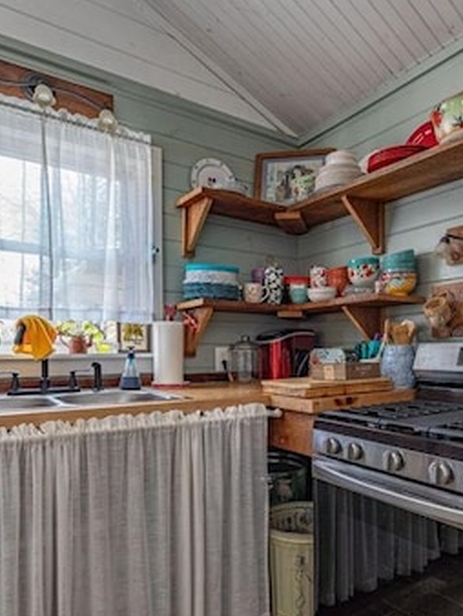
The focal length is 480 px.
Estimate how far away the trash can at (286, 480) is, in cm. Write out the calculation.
Opposite edges: (272, 448), (272, 506)
Actual span: about 27.5 cm
Span in the image = 506 - 448 = 58 px
Depth = focal length * actual span / span in the image = 480 * 27.5 / 58 = 227.6 cm
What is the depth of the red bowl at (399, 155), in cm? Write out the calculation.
Opposite edges: (363, 171), (427, 147)
Actual span: about 26.8 cm
Span in the image = sqrt((427 - 363)^2 + (171 - 147)^2) = 68 px
Depth = focal length * actual span / span in the image = 480 * 26.8 / 68 = 189.2 cm
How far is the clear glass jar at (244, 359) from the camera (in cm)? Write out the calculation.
Opposite edges: (242, 336), (242, 382)
Actual span: about 24.0 cm
Span in the image = 382 - 336 = 46 px
Depth = focal length * actual span / span in the image = 480 * 24.0 / 46 = 250.4 cm
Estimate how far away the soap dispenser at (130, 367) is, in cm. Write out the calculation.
Opposite edges: (130, 350), (130, 390)
Actual span: about 17.6 cm
Span in the image = 390 - 350 = 40 px
Depth = focal length * actual span / span in the image = 480 * 17.6 / 40 = 211.2 cm
